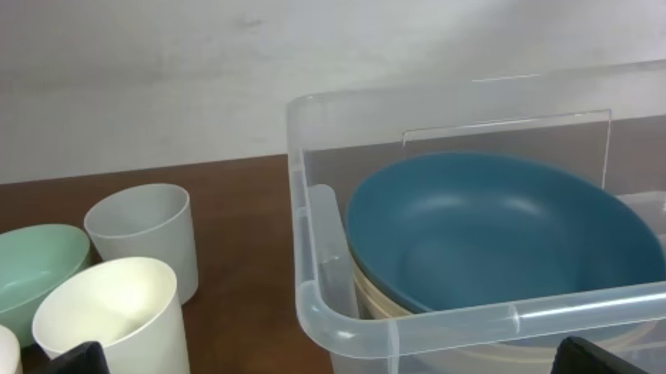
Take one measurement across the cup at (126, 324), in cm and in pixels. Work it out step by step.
True size ~ 9.1 cm
Opposite edges: (68, 280), (188, 372)
Size in pixels = sqrt((188 - 68)**2 + (372 - 280)**2) = 151 px
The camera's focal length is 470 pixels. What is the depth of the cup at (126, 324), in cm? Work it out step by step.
Distance from the camera = focal length * true size / size in pixels = 470 * 9.1 / 151 = 28.3 cm
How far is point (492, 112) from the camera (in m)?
0.399
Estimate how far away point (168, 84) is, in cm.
56.1
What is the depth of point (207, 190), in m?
0.548
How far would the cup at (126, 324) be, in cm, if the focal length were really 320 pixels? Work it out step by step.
Distance from the camera = focal length * true size / size in pixels = 320 * 9.1 / 151 = 19.3 cm
